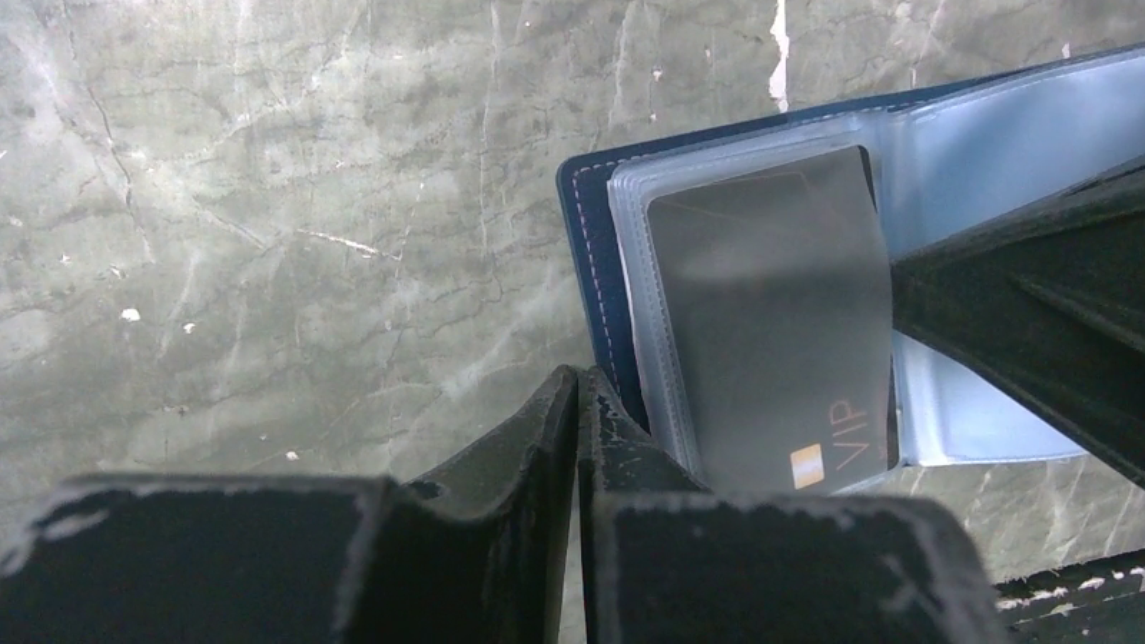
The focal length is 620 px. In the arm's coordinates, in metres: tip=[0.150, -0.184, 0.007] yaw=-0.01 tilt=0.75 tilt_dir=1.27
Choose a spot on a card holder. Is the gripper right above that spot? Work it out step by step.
Card holder: pixel (766, 221)
Where the gripper would land: (573, 373)
Offset right in the picture ≈ 0.042 m
Offset up in the picture ≈ 0.037 m
Picture right, in the arm's axes = (cos(yaw), sin(yaw)) = (cos(-0.01), sin(-0.01)) = (1.000, -0.010)
Picture up, in the arm's axes = (-sin(yaw), cos(yaw)) = (0.010, 1.000)
Move = offset right · picture right + offset up · picture up = 0.042 · (1.000, -0.010) + 0.037 · (0.010, 1.000) = (0.042, 0.037) m
Goal = tip + move = (0.150, -0.184) + (0.042, 0.037) = (0.192, -0.147) m
Length of the move = √(0.042² + 0.037²) = 0.056 m
Lined up (within 0.02 m)? 0.056 ≥ 0.02, so no
